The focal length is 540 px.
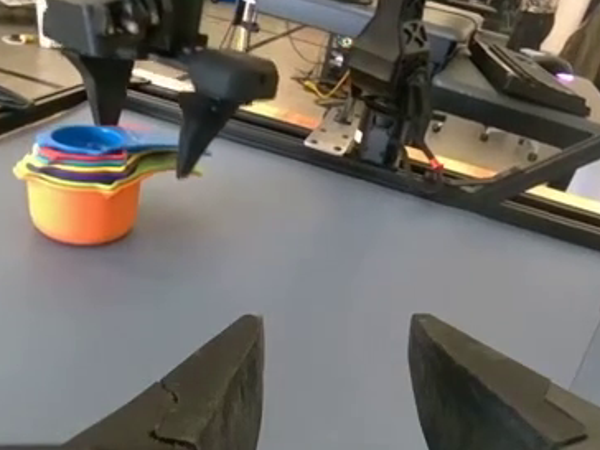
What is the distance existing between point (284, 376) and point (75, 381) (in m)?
0.12

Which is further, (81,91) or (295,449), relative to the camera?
(81,91)

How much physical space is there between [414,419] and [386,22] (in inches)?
16.11

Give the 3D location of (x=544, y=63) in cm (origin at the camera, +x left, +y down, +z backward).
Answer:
(-58.5, -38.5, -129.7)

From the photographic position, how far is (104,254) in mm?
402

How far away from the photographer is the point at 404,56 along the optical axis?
0.56 metres

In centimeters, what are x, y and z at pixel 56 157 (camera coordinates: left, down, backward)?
(16.8, -4.7, -36.7)

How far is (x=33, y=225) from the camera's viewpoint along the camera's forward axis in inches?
16.39

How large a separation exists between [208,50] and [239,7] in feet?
2.79

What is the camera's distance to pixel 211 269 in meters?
0.41

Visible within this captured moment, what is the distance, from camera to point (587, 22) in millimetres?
3376

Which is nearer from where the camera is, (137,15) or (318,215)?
(137,15)

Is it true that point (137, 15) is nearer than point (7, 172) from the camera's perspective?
Yes

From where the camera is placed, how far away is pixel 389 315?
408 mm

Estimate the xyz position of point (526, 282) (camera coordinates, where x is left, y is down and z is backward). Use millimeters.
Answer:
(-213, 54, -503)

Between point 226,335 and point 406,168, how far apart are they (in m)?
0.57

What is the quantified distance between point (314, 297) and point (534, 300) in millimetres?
209

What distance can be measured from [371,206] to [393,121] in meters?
0.11

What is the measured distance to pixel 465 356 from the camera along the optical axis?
84mm

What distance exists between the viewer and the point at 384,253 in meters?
0.49

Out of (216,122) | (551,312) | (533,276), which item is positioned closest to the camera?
(216,122)

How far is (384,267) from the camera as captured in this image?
470 mm

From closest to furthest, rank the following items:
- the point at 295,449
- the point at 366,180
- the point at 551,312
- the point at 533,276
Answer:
the point at 295,449, the point at 551,312, the point at 533,276, the point at 366,180
